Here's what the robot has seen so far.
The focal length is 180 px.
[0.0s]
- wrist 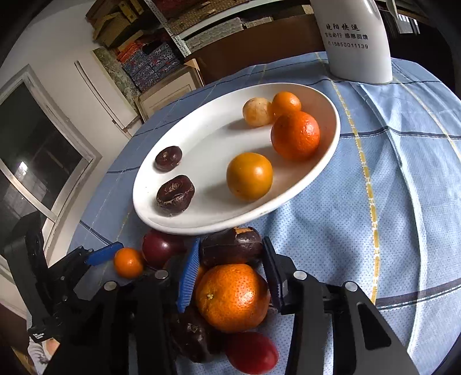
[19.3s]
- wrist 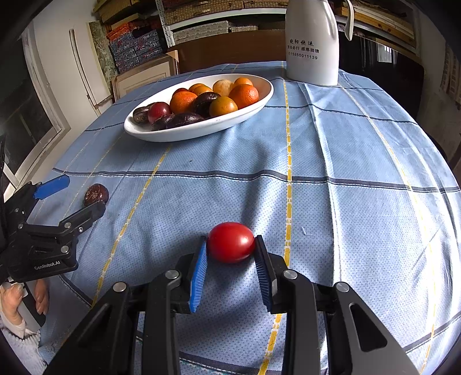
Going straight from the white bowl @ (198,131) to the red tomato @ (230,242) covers 14cm.
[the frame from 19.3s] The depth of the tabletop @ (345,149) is 18cm.
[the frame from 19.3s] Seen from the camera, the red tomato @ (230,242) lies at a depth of 11cm.
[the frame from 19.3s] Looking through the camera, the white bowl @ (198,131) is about 19cm away.
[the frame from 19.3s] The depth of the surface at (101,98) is 103cm.
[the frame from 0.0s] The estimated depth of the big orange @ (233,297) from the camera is 8cm.
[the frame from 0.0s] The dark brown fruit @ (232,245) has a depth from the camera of 10cm.
